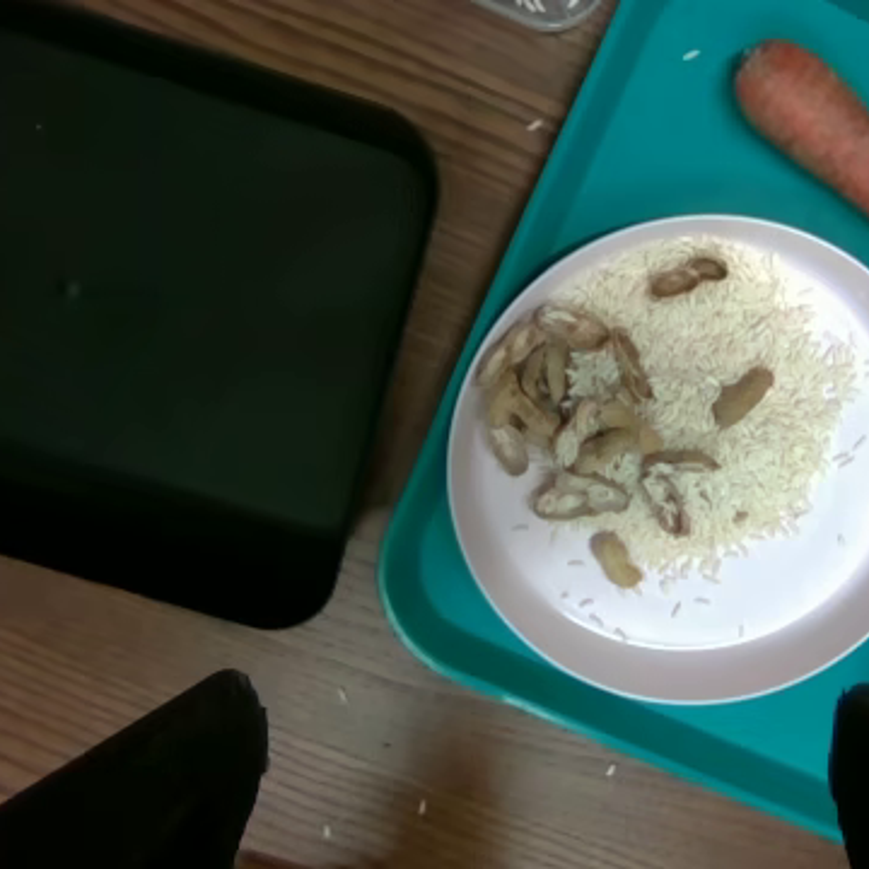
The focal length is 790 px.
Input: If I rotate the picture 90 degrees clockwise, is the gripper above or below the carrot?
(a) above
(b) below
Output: a
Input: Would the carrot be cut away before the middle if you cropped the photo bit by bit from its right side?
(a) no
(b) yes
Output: b
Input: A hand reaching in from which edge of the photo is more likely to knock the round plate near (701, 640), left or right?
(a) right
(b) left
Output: a
